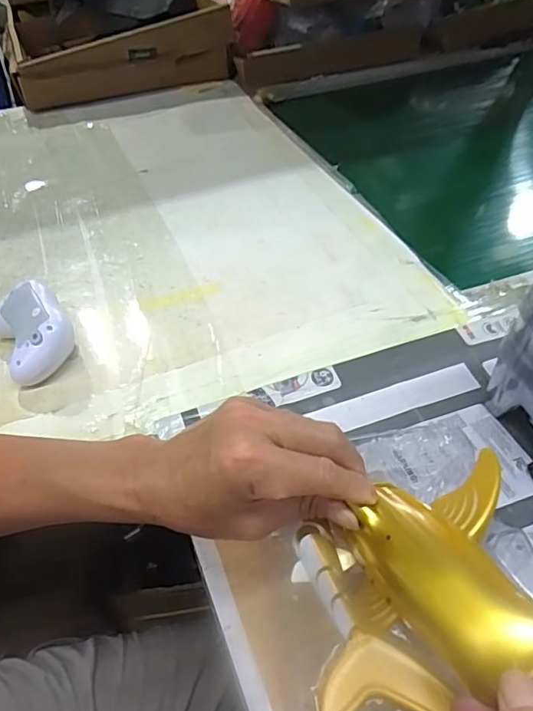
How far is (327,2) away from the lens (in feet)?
3.413

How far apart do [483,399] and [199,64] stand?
2.862ft

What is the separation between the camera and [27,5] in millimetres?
1209

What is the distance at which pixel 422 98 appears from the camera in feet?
3.796

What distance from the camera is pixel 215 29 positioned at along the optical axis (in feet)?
3.394

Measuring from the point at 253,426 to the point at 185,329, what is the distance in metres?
0.276

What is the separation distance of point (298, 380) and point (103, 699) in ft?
1.160

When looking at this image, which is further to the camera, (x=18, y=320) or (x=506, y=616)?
(x=18, y=320)

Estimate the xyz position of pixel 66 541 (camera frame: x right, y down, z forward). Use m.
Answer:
(-0.359, 0.335, 0.933)

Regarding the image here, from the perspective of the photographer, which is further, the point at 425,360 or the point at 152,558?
the point at 152,558

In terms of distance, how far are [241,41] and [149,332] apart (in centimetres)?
79.9

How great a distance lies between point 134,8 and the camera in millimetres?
1167

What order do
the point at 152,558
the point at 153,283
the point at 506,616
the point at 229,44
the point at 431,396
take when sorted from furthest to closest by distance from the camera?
the point at 229,44 > the point at 152,558 > the point at 153,283 > the point at 431,396 > the point at 506,616

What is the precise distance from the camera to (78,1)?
46.05 inches

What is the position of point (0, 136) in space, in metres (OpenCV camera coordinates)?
(-0.464, -0.380, 0.940)

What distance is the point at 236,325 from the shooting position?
1.796 ft

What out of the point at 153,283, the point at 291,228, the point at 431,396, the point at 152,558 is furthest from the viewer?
the point at 152,558

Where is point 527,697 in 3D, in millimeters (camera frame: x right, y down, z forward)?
(106, 140, 219)

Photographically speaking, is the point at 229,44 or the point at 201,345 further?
the point at 229,44

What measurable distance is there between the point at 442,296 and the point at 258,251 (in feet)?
0.700

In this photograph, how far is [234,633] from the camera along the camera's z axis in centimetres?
34.4

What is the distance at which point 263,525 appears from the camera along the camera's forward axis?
0.310 m

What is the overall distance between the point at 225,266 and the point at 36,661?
46.2cm
